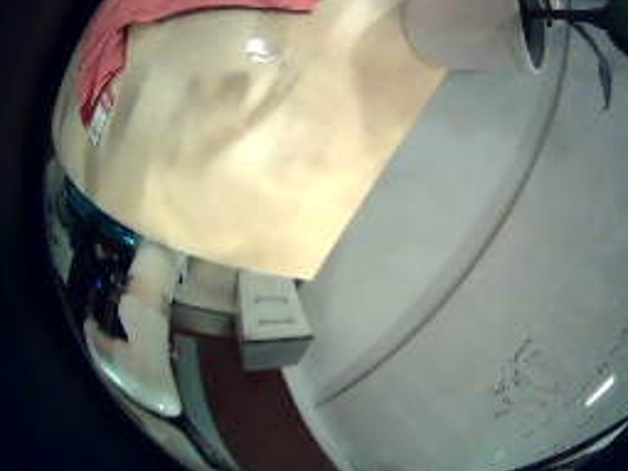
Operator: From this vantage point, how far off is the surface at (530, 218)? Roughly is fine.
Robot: I'd say 32 cm.
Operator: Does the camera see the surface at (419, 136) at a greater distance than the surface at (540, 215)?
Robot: yes
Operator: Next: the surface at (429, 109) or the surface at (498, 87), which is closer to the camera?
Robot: The surface at (498, 87) is closest.
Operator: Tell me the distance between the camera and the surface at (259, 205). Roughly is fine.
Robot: The depth is 32 cm.
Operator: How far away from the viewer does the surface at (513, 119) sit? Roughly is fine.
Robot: Roughly 32 cm.
